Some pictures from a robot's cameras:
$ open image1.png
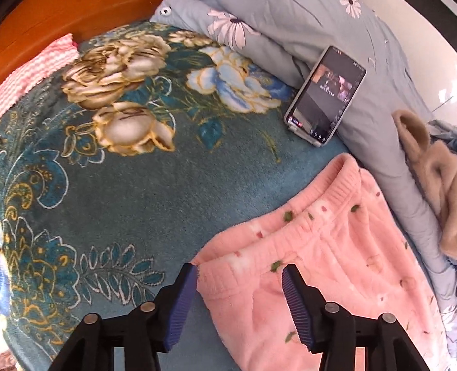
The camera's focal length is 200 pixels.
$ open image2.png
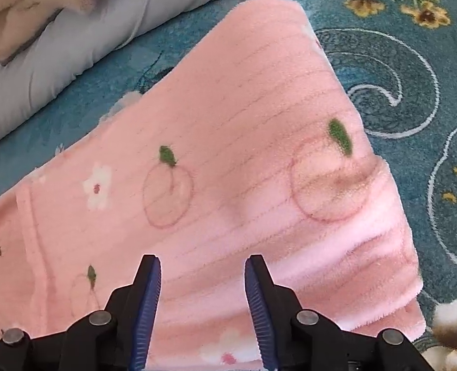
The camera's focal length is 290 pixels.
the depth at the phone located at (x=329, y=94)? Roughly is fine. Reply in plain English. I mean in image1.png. Somewhere near 10 inches.
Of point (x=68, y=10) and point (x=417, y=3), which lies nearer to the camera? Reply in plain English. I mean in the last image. Looks like point (x=417, y=3).
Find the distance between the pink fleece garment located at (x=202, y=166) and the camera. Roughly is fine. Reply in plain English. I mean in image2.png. It's roughly 6 inches from the lens.
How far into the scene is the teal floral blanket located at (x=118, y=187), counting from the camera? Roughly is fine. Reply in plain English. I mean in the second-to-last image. Depth: 8 inches.
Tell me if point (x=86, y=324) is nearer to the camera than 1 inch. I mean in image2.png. No.
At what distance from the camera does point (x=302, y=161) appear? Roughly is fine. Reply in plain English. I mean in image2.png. 5 inches or so.
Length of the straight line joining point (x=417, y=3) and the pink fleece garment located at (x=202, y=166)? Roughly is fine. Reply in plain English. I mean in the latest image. Around 8 inches, point to point.
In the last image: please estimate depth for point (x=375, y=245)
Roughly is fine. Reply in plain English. Maybe 5 inches.
